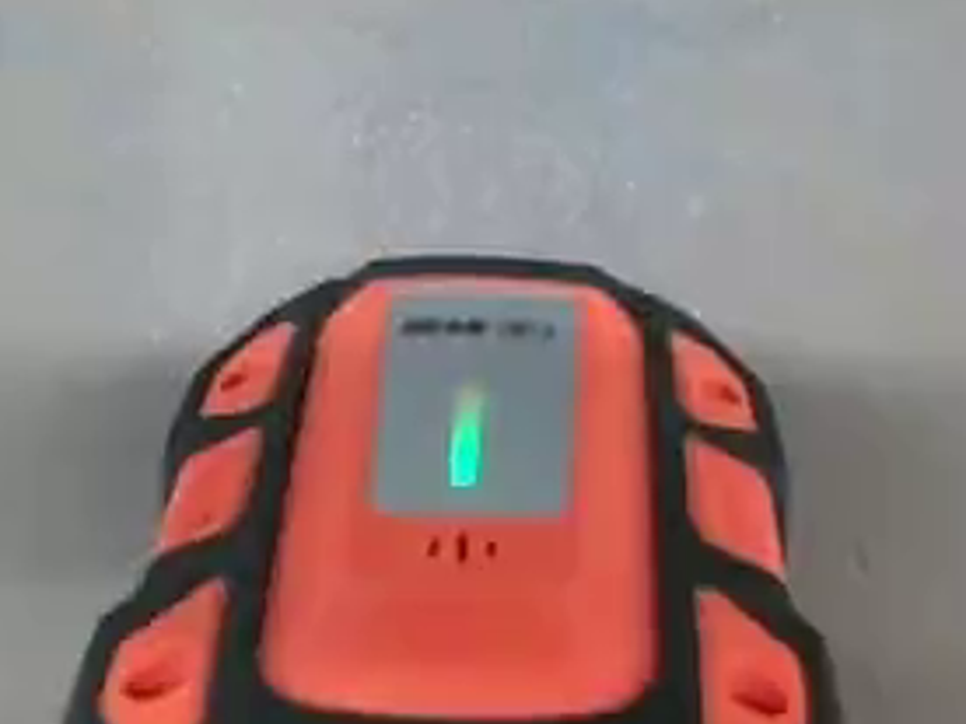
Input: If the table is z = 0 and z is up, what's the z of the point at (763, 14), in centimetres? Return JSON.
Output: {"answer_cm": 0.0}
